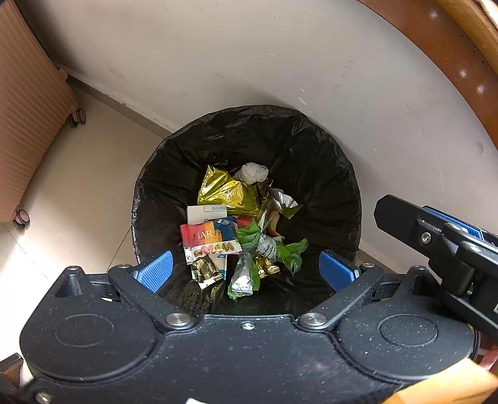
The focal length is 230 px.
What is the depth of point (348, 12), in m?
0.132
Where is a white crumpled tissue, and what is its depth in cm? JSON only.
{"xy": [253, 172], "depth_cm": 38.1}
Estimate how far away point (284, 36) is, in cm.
19.2
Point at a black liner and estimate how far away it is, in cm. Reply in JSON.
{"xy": [311, 149], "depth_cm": 31.8}
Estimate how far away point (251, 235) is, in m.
0.348
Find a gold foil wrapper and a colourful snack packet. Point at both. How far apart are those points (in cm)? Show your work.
Gold foil wrapper: pixel (224, 191), depth ≈ 37.3 cm
Colourful snack packet: pixel (207, 241), depth ≈ 32.0 cm
Difference across the image ≈ 7.3 cm
Depth difference = 37.3 − 32.0 = 5.3 cm
Distance = √(difference across the image² + depth difference²) = √(7.3² + 5.3²) = 9.0 cm
